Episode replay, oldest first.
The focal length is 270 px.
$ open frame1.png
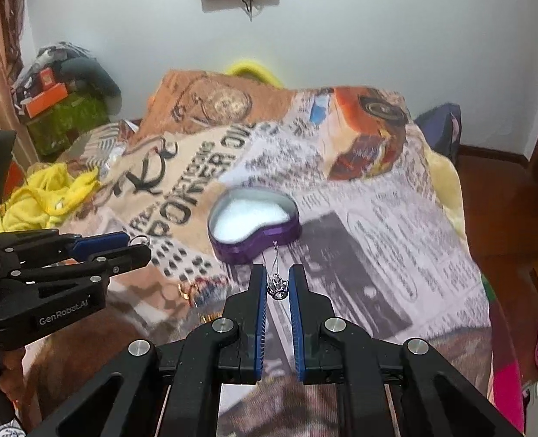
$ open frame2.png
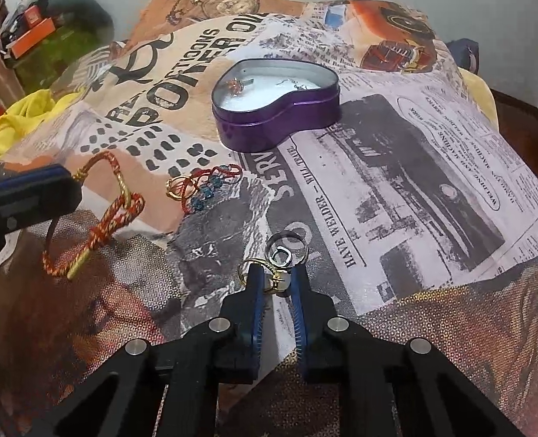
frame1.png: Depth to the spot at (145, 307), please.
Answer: 0.227 m or so.
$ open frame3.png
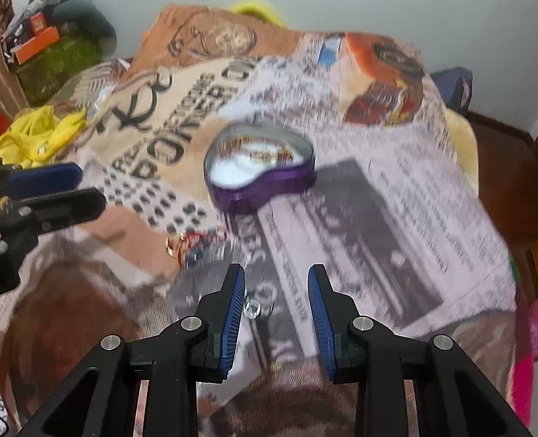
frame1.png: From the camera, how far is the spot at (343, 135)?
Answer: It's 0.561 m away.
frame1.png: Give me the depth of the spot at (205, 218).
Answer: I'd estimate 0.338 m.
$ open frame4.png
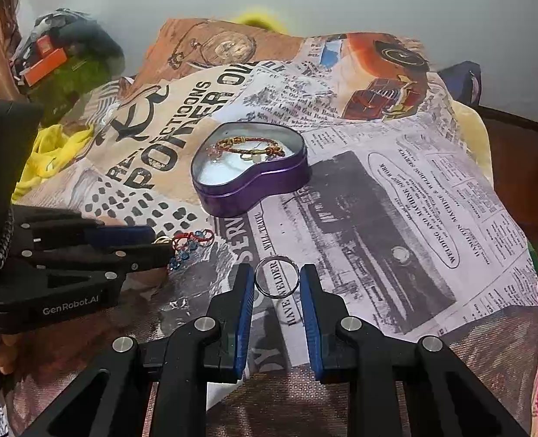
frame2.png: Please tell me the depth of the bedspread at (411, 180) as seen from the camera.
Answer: The camera is 0.151 m from the bedspread at (411, 180).
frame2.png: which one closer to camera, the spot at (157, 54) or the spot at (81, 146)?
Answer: That would be the spot at (81, 146).
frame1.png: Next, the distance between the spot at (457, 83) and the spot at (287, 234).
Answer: About 1.595 m.
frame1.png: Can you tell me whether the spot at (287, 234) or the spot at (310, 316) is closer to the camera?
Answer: The spot at (310, 316).
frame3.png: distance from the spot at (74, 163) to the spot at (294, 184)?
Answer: approx 0.177 m
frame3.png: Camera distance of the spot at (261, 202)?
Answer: Around 0.231 m.
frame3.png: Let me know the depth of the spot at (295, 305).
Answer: Its depth is about 0.172 m.
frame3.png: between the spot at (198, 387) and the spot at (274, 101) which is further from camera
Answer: The farther one is the spot at (274, 101).
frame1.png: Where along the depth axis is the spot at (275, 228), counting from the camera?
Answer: Around 0.276 m.
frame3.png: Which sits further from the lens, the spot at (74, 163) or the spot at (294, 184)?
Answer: The spot at (294, 184) is the farther one.
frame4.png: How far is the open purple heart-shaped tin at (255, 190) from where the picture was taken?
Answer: Depth: 0.215 m.
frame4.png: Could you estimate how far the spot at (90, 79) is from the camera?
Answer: Roughly 1.224 m.
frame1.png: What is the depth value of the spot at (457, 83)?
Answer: Maybe 1.135 m.
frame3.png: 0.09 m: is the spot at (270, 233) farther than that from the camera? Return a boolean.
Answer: True
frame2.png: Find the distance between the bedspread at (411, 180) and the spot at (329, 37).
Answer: Around 0.269 m, point to point.
